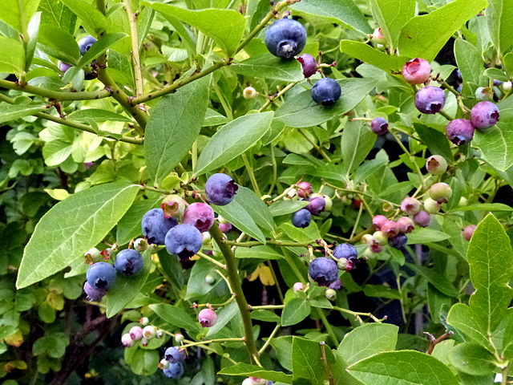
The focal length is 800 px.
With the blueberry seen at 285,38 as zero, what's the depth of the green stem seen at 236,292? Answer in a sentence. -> The depth of the green stem seen at 236,292 exceeds that of the blueberry seen at 285,38 by 2.7 in.
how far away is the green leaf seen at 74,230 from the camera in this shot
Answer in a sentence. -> The range from the camera to the green leaf seen at 74,230 is 10.9 in.
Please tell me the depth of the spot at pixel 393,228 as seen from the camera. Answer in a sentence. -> From the lens, the spot at pixel 393,228 is about 17.0 in away.
